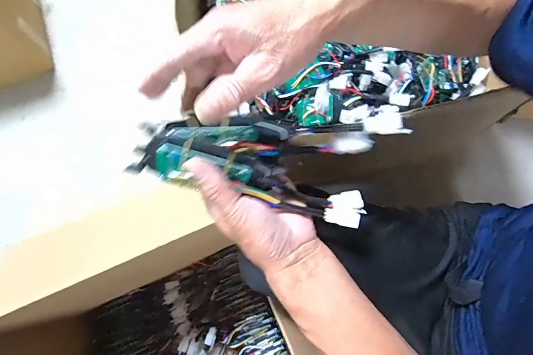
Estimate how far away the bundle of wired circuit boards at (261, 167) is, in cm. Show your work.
Opposite edges: (141, 129), (411, 129)
True span ≈ 24.6 cm
Apparent span = 411 − 141 = 270 px
Focal length ≈ 330 px
Distance = focal length × true span / apparent span = 330 × 24.6 / 270 = 30.1 cm
